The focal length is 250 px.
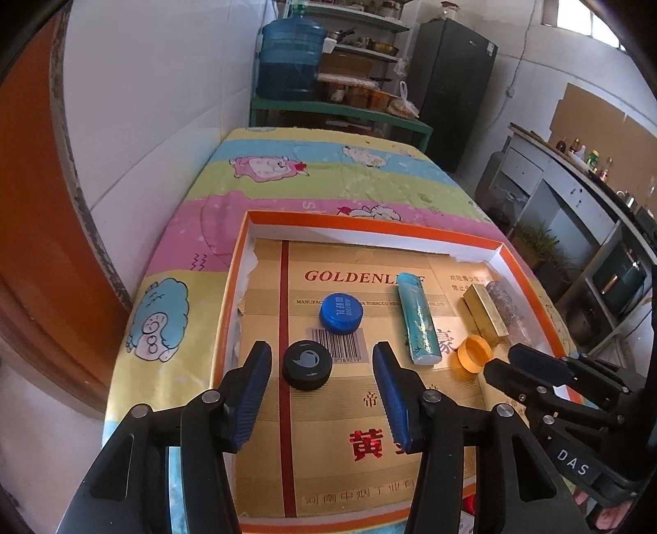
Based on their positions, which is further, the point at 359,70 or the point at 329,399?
the point at 359,70

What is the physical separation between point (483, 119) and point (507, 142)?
774 millimetres

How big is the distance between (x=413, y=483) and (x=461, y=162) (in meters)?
2.63

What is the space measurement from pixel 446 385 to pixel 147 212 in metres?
0.32

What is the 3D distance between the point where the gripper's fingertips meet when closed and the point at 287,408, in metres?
0.05

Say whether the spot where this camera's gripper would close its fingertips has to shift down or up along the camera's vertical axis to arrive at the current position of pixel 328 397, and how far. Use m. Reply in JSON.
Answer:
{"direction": "down", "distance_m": 0.036}

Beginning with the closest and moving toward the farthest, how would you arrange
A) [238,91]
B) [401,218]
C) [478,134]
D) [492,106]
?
[401,218]
[238,91]
[492,106]
[478,134]

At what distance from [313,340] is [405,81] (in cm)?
240.5

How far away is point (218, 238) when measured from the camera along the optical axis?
0.23 m

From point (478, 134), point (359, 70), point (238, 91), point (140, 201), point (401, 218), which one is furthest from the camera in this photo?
point (478, 134)

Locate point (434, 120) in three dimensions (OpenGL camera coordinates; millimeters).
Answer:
(927, 1335, -1657)

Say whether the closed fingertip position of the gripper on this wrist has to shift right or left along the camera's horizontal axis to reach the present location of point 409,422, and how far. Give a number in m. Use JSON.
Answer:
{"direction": "right", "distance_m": 0.027}

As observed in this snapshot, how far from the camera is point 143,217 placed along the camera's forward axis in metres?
0.20

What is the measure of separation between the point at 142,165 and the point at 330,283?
0.22 meters

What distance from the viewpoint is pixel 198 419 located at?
0.205 feet

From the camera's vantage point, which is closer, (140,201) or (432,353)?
(432,353)

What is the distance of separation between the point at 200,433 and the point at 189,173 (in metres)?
0.37

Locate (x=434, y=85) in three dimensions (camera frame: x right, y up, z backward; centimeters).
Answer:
(87.8, 154.3, -141.2)

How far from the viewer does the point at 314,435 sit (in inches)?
5.01

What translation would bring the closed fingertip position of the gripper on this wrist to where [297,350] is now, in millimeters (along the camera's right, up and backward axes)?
(-15, -7, -16)

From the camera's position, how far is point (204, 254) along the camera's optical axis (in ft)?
0.70

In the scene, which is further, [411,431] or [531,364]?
[531,364]

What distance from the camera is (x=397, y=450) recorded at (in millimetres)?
126

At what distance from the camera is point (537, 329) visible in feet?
0.65

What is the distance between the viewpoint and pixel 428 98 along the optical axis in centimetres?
150.4

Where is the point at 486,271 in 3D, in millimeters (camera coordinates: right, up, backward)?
(196, 11, -259)

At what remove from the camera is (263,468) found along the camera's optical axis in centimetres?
11.0
